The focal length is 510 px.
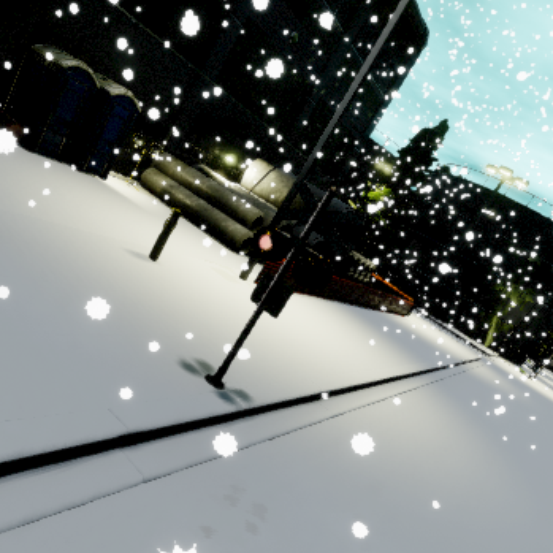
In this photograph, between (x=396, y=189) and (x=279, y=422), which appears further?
(x=396, y=189)

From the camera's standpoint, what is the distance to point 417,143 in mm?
54679

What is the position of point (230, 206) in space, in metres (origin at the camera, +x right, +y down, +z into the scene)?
(-1.84, -2.58, 19.60)

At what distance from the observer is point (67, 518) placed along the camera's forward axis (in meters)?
3.47

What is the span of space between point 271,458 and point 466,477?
5.60m

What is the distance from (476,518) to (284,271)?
5399 millimetres

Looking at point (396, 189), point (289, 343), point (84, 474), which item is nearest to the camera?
point (84, 474)

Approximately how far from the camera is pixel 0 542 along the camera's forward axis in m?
2.97

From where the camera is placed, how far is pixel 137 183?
20.8 meters

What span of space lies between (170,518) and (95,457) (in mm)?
839

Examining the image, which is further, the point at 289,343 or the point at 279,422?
the point at 289,343

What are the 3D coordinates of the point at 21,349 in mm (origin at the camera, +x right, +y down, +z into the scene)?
(-2508, 719, 4682)

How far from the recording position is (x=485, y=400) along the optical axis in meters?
20.8

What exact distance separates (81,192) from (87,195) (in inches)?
7.3

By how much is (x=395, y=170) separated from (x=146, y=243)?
141 ft

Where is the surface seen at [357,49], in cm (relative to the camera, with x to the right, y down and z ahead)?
(423, -1225, 2980)

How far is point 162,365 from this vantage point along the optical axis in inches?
244

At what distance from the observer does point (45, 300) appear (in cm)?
597

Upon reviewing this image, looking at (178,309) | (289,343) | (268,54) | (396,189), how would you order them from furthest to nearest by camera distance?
(396,189), (268,54), (289,343), (178,309)

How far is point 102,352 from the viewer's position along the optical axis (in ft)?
18.3

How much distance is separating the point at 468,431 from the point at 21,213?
1211 centimetres

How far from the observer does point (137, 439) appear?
4.65 meters
